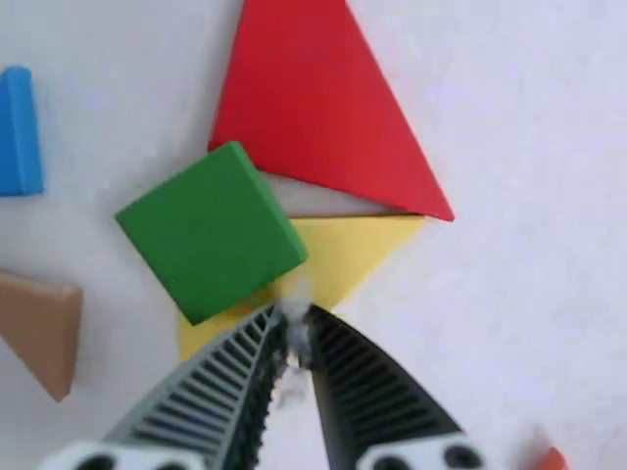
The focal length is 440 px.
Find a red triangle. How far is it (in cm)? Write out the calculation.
Location: (313, 109)
Endpoints: (327, 187), (367, 43)
Size in the image = √((367 − 327)² + (187 − 43)²) = 149 px
Actual size ≈ 3.6 cm
Depth = focal length × actual size ÷ size in the image = 440 × 3.6 ÷ 149 = 10.6 cm
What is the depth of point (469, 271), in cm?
12.6
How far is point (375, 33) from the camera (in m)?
0.114
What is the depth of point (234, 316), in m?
0.122
